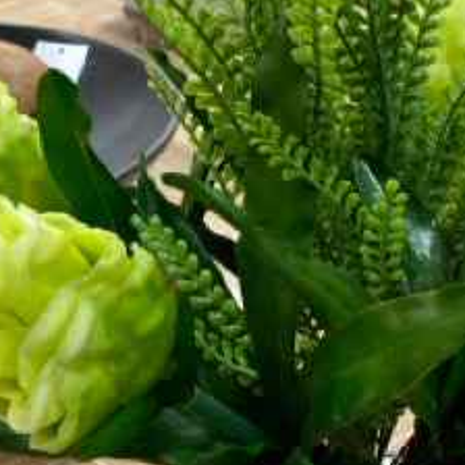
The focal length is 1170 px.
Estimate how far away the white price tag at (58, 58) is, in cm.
110.5
